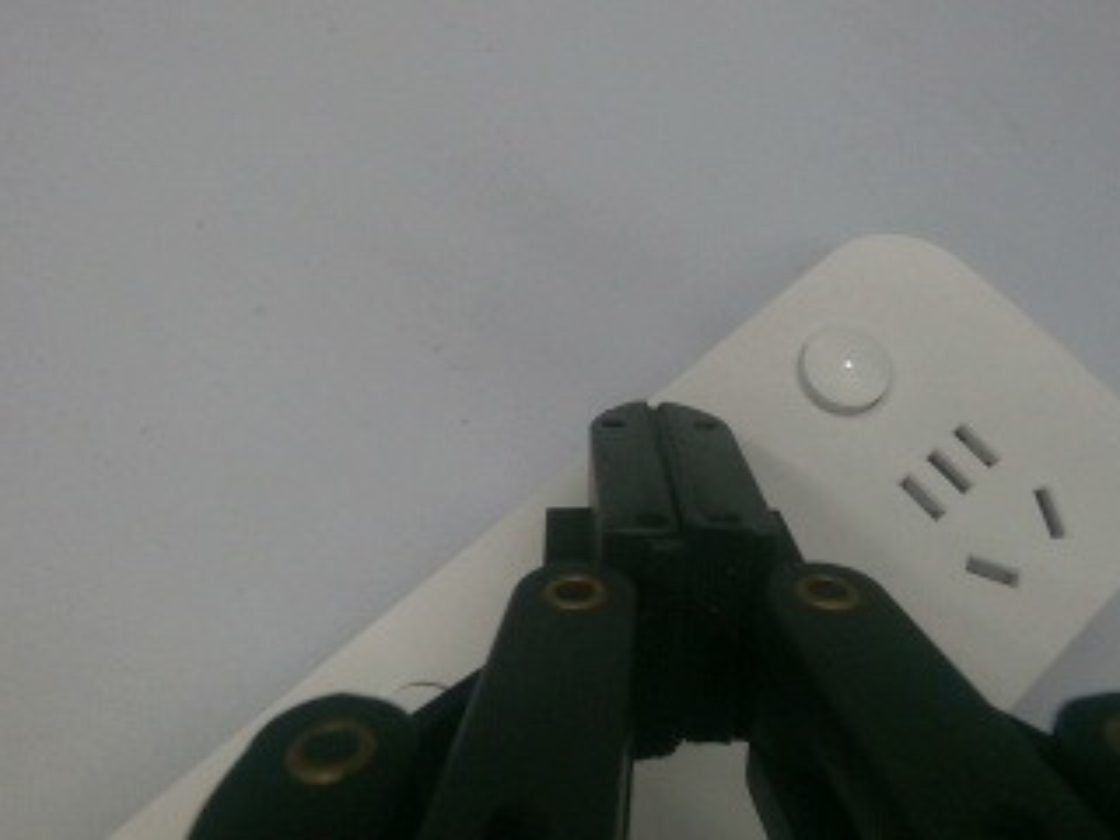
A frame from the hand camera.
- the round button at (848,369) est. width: 15 millimeters
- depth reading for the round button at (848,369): 120 millimeters
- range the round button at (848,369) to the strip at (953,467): 22 millimeters
